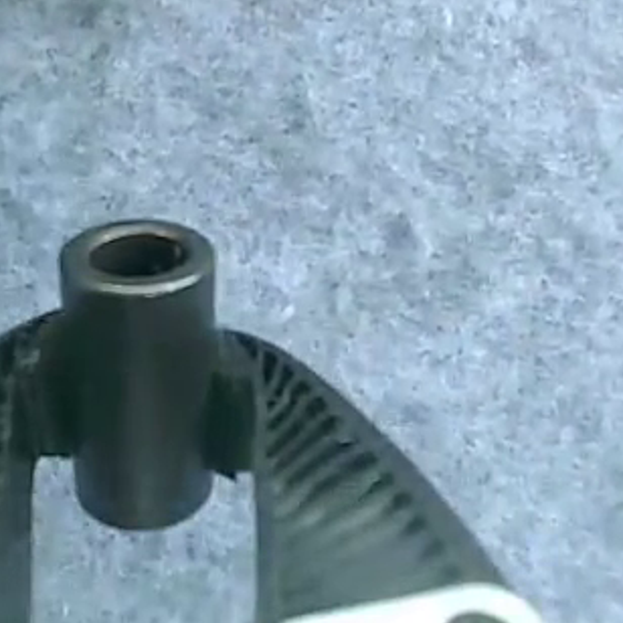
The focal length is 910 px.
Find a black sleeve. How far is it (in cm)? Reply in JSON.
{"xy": [138, 298], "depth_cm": 10.2}
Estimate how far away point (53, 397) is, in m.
0.11
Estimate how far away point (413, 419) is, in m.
0.15
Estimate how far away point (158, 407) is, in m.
0.11
